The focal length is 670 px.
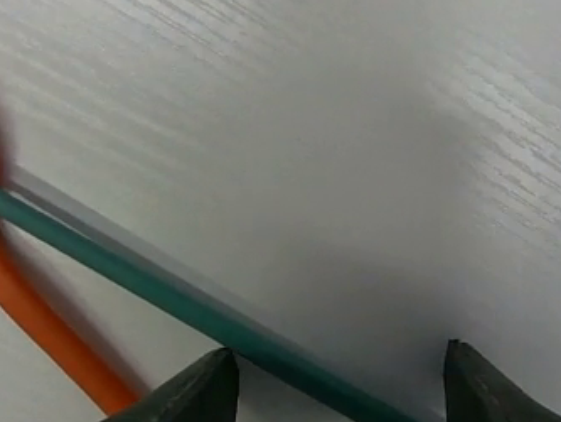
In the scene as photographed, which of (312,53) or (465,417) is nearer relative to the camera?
(465,417)

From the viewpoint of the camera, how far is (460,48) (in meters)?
0.14

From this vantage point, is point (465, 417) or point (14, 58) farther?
point (14, 58)

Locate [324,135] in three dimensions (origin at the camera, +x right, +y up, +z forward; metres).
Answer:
(0.010, 0.016, 0.144)

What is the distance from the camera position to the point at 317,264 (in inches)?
5.92

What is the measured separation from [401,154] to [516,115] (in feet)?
0.08

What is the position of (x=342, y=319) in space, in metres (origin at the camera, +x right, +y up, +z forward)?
(0.014, -0.025, 0.152)

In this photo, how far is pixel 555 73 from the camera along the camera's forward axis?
0.446ft

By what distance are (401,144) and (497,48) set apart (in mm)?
28

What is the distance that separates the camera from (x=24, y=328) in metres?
0.15

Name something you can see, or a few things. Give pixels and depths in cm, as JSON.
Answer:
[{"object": "teal stick", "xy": [159, 301], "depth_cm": 15.3}]

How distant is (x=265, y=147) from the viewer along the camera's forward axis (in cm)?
14.6

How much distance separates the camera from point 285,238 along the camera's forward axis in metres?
0.15

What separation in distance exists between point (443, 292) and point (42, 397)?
9.9 cm

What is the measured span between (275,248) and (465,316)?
46 mm

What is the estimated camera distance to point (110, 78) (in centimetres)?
14.7

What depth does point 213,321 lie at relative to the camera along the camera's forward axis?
0.15 metres

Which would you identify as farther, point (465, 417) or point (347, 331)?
point (347, 331)
